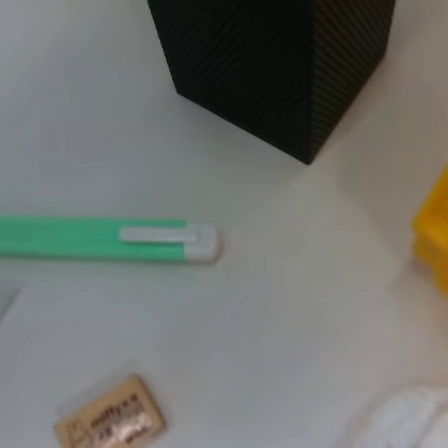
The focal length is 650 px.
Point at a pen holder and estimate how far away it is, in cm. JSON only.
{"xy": [280, 44], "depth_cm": 21.6}
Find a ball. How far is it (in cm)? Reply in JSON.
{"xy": [431, 428], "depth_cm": 22.9}
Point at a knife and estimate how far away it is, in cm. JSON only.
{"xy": [90, 237], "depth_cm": 25.7}
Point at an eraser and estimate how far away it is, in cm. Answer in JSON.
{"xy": [111, 417], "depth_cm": 22.5}
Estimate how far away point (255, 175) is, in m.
0.280
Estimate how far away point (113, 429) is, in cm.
22.4
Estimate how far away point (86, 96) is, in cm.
29.6
